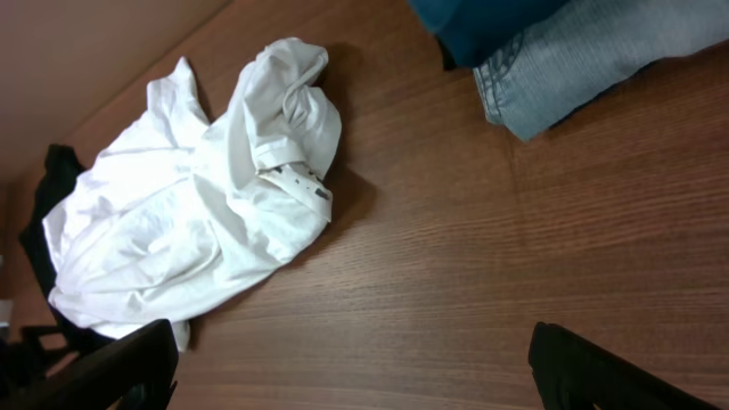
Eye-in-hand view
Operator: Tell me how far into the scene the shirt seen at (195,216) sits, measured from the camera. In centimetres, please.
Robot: approx. 40.0 cm
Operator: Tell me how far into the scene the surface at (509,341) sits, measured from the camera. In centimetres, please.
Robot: approx. 25.0 cm
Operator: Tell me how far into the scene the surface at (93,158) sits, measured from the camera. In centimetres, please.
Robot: approx. 63.3 cm
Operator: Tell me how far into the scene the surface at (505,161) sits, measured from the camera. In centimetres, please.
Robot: approx. 26.7 cm
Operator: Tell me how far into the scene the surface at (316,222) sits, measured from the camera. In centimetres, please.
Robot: approx. 31.8 cm
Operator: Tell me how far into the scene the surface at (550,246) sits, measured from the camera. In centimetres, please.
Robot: approx. 24.4 cm
